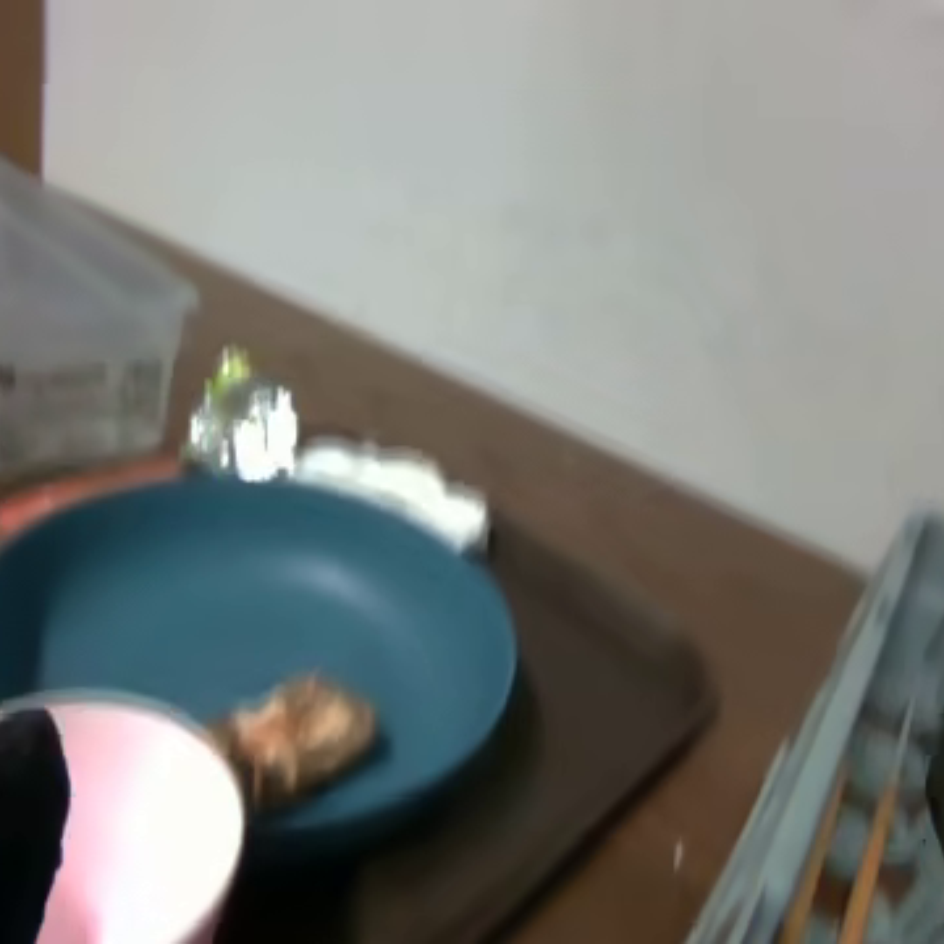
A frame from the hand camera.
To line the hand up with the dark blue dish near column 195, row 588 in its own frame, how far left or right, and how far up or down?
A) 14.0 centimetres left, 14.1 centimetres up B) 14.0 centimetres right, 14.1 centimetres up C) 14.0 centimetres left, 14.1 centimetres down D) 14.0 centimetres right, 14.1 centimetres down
C) 14.0 centimetres left, 14.1 centimetres down
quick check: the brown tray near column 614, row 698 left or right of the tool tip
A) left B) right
B) right
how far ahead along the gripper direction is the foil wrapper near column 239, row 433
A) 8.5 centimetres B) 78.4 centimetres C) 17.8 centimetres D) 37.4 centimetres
D) 37.4 centimetres
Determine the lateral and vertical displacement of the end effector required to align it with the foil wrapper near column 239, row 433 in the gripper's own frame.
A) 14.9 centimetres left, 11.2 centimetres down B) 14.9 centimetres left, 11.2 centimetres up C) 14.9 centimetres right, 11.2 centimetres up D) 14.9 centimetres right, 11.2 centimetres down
A) 14.9 centimetres left, 11.2 centimetres down
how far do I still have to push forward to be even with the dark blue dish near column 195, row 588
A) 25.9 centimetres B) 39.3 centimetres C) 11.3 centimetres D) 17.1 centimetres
A) 25.9 centimetres
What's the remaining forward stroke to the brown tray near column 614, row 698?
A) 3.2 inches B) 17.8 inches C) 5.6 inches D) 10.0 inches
D) 10.0 inches
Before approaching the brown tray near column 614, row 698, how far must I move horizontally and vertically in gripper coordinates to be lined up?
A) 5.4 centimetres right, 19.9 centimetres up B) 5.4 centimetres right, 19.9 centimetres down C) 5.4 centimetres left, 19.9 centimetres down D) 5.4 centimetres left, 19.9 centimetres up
B) 5.4 centimetres right, 19.9 centimetres down
